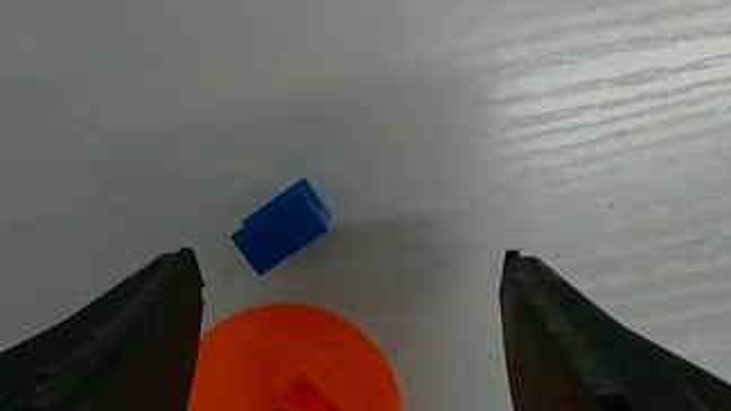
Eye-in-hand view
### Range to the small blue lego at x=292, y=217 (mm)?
164 mm.

